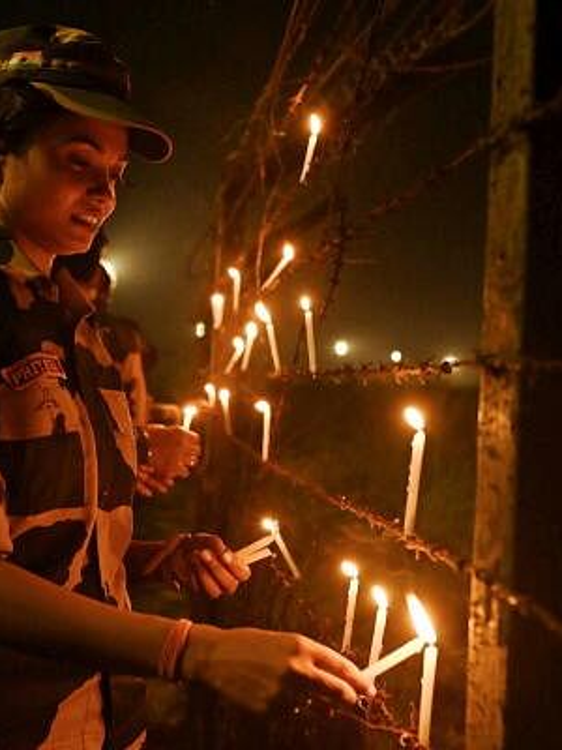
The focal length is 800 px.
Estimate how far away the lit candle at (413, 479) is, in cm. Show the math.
Endpoints: (413, 405), (413, 534)
Physical size ≈ 27.4 cm
Size in pixels = 534 - 405 = 129 px
Depth = focal length × physical size / size in pixels = 800 × 27.4 / 129 = 169.9 cm
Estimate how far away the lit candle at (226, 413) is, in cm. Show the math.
Endpoints: (225, 387), (227, 434)
Physical size ≈ 21.2 cm
Size in pixels = √((227 - 225)² + (434 - 387)²) = 47 px
Depth = focal length × physical size / size in pixels = 800 × 21.2 / 47 = 360.9 cm
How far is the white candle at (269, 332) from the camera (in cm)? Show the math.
Endpoints: (257, 301), (281, 372)
Physical size ≈ 31.2 cm
Size in pixels = √((281 - 257)² + (372 - 301)²) = 75 px
Depth = focal length × physical size / size in pixels = 800 × 31.2 / 75 = 332.8 cm
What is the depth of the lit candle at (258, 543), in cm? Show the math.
Endpoints: (271, 517), (240, 556)
Physical size ≈ 13.3 cm
Size in pixels = √((271 - 240)² + (556 - 517)²) = 50 px
Depth = focal length × physical size / size in pixels = 800 × 13.3 / 50 = 212.8 cm
